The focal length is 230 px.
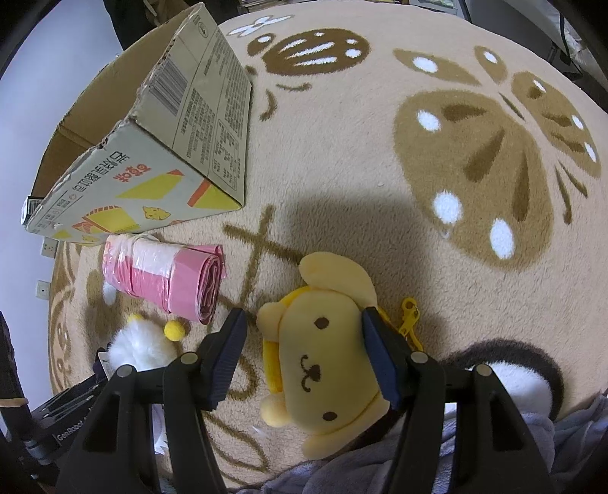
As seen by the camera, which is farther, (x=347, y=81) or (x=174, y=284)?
(x=347, y=81)

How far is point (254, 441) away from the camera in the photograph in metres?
0.13

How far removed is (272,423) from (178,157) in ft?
0.46

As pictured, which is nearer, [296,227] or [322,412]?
[322,412]

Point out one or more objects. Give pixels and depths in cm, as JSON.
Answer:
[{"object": "yellow dog plush", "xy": [323, 361], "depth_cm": 9.3}, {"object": "open cardboard box", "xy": [152, 152], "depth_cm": 8.2}, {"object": "white fluffy toy", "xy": [137, 346], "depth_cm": 12.6}]

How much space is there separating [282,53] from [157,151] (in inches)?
8.48

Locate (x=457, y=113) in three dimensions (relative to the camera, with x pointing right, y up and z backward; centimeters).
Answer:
(12.9, 11.6, -13.8)

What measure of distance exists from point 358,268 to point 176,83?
134mm

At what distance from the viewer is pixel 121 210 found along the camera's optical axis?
12.9 centimetres

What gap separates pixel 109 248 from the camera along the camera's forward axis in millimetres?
158

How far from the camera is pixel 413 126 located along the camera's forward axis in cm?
14.5

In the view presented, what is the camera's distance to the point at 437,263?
0.415ft

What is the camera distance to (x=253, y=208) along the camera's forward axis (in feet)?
0.53

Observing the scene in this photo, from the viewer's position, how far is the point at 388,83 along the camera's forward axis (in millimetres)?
156

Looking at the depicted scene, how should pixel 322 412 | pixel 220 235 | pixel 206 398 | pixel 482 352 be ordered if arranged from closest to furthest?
1. pixel 206 398
2. pixel 322 412
3. pixel 482 352
4. pixel 220 235

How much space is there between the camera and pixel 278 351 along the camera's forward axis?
0.339ft

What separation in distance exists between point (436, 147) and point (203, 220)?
18.5 centimetres

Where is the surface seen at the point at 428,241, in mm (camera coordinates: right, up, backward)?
(77, 6, -130)
